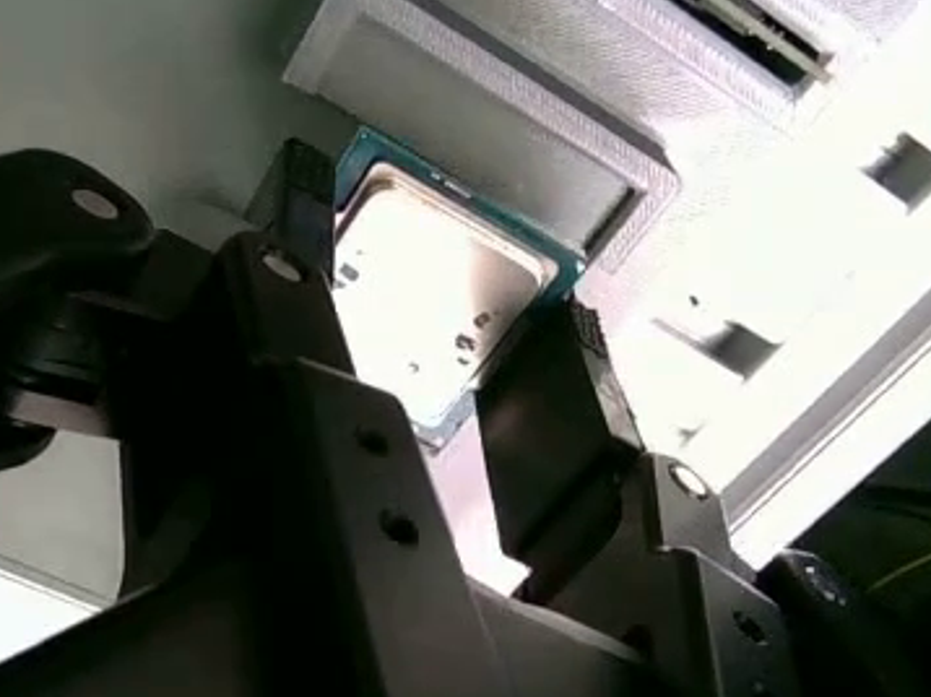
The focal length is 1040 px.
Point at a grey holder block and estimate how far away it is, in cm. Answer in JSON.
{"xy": [388, 55], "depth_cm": 14.2}
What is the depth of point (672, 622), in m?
0.102
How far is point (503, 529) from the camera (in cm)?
14.6
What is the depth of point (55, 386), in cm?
10.9
